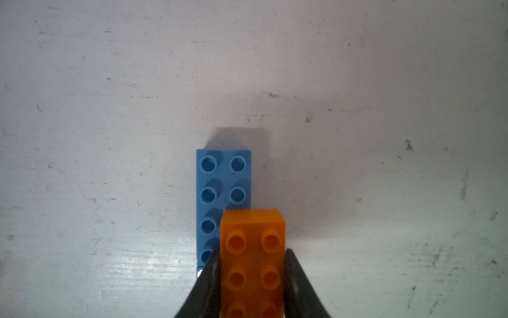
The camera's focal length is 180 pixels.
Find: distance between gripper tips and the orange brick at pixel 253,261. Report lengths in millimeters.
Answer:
My estimate: 11 millimeters.
